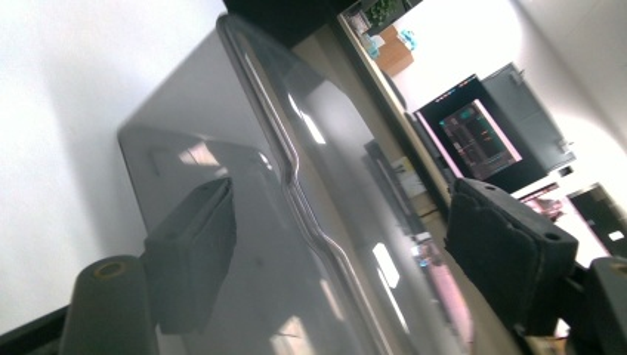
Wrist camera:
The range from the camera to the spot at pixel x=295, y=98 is 7.1 inches.
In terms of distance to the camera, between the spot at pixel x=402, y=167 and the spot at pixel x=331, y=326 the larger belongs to the spot at pixel x=402, y=167.
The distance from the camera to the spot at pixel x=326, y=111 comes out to 8.6 inches.
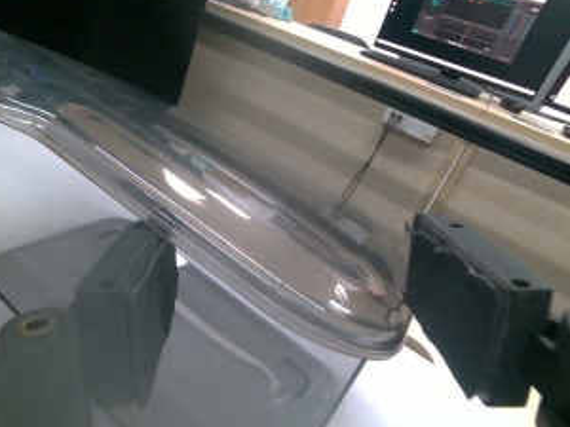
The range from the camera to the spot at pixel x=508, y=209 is 51.3 inches.
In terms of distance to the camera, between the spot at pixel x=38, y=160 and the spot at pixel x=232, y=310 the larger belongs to the spot at pixel x=232, y=310.
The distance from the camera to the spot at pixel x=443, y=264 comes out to 3.6 inches.
